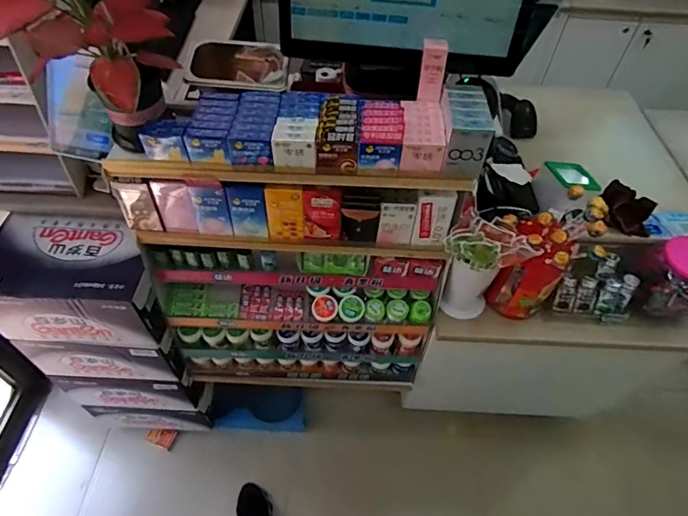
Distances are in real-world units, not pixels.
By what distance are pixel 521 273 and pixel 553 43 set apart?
1.45 m

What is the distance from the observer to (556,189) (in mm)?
945

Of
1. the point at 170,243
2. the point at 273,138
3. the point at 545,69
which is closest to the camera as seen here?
the point at 273,138

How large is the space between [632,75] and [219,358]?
2.04 metres

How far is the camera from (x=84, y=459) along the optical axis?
1409 millimetres

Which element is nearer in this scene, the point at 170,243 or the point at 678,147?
the point at 170,243

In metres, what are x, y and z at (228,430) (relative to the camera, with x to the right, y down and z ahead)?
(-0.366, 0.545, 1.440)

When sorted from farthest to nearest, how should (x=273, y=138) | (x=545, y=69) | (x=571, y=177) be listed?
(x=545, y=69)
(x=571, y=177)
(x=273, y=138)

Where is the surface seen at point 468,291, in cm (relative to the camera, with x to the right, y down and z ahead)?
(25.6, 6.9, 93.1)

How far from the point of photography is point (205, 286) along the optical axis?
104.2 centimetres

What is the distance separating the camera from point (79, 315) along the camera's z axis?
92.1 centimetres

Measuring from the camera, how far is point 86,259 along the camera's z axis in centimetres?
93.9

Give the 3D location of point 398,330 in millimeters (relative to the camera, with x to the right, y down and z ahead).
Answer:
(126, 168, 1047)

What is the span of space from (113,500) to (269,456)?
47.1 cm

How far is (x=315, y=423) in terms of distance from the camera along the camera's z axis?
4.851 feet

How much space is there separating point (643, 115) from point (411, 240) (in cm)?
93.4

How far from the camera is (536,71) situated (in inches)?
77.28

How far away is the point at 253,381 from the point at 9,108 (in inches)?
32.72

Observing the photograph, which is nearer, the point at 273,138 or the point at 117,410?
the point at 273,138

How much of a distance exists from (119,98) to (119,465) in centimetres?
124.0

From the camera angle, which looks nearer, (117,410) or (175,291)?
(175,291)

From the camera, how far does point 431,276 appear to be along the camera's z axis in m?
0.93

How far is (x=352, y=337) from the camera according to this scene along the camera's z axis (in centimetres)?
108.4
